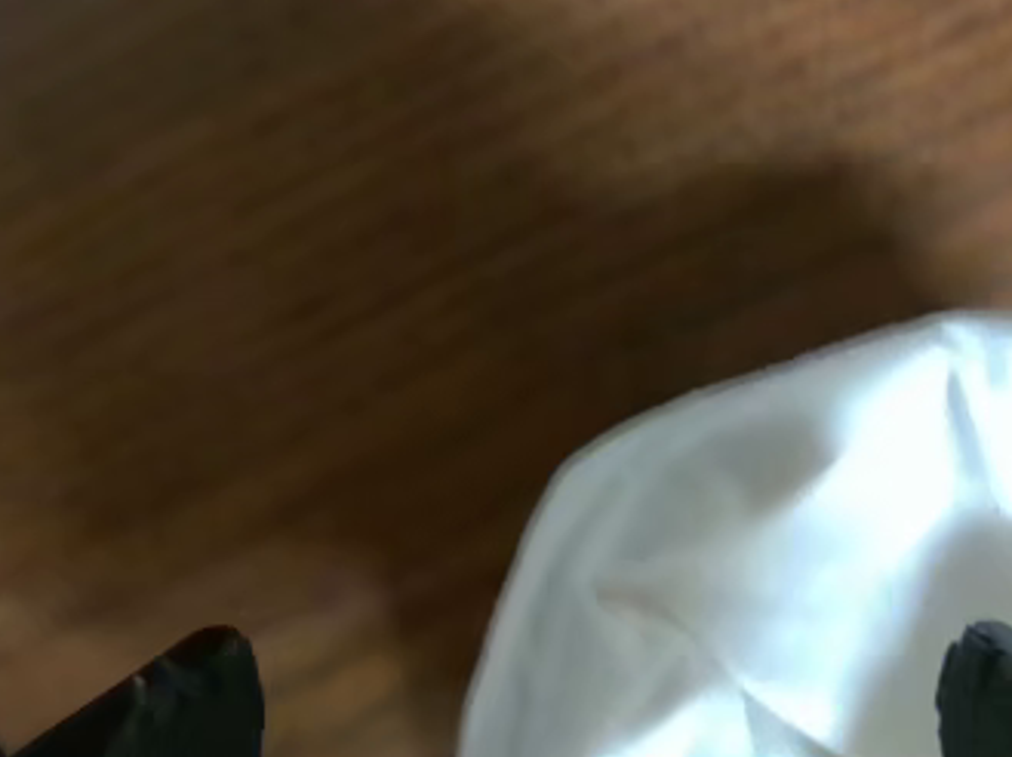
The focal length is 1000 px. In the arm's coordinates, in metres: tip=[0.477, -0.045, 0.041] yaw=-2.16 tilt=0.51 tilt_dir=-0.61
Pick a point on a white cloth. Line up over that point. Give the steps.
White cloth: pixel (970, 472)
Spot straight below the gripper: (592, 612)
Offset right in the image ≈ 0.042 m
Offset up in the image ≈ 0.018 m
Image right, in the arm's axes = (cos(yaw), sin(yaw)) = (cos(-2.16), sin(-2.16)) = (-0.556, -0.831)
Image up, in the arm's axes = (-sin(yaw), cos(yaw)) = (0.831, -0.556)
Move = offset right · image right + offset up · image up = 0.042 · (-0.556, -0.831) + 0.018 · (0.831, -0.556) = (-0.008, -0.045) m
New position = tip + move = (0.477, -0.045) + (-0.008, -0.045) = (0.469, -0.090) m
Length of the move = √((-0.008)² + (-0.045)²) = 0.046 m
Lined up before the move (within 0.02 m)? 0.046 ≥ 0.02, so no
